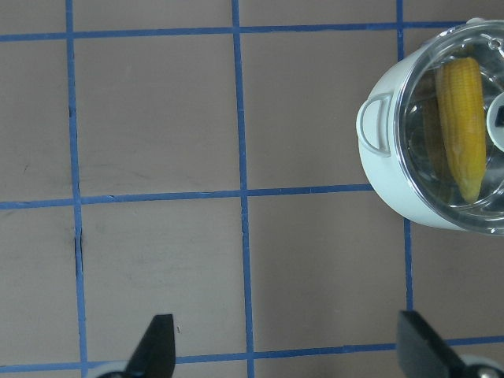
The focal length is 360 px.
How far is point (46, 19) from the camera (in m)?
0.52
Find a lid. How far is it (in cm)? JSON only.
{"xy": [449, 117], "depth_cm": 46.3}
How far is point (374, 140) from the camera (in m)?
0.45
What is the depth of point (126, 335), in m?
0.53
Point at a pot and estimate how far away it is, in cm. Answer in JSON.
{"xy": [403, 109], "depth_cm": 40.3}
